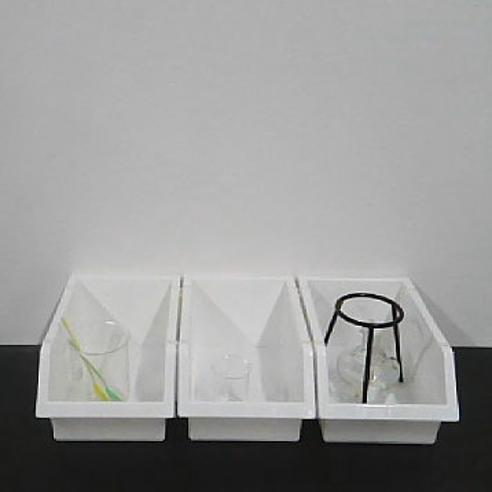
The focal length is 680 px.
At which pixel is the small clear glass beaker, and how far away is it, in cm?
(232, 356), 96.1 cm
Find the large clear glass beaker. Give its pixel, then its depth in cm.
(95, 351), 95.3 cm
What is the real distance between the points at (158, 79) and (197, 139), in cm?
8.9
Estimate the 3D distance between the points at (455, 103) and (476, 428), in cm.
40.1
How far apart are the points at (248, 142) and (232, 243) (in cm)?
14.1
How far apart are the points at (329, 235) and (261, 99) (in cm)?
20.4
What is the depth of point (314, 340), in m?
0.789
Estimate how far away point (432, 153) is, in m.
0.870
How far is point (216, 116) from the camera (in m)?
0.851
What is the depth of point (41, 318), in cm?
96.4
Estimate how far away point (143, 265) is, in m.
0.937
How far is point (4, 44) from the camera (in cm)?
82.0
